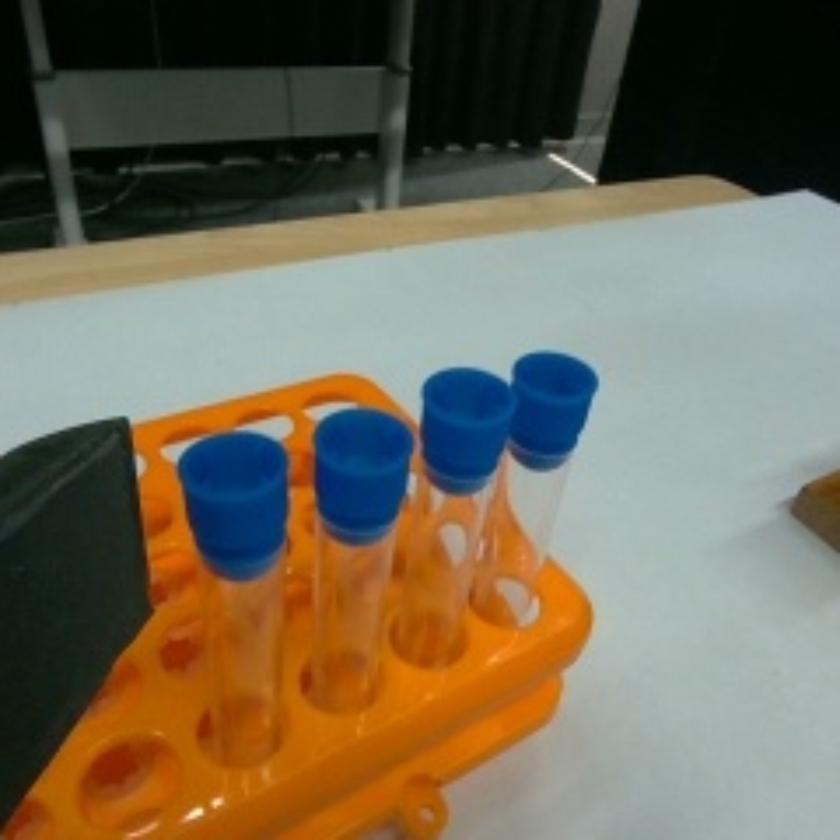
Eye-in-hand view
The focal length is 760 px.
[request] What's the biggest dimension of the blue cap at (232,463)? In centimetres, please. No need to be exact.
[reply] 2 cm.
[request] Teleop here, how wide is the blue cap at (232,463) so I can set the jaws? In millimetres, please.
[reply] 14 mm.
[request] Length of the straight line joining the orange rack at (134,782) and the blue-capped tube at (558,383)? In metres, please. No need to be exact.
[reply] 0.11 m.
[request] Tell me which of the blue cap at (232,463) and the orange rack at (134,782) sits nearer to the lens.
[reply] The blue cap.
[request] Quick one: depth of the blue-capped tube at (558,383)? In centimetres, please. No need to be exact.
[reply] 15 cm.
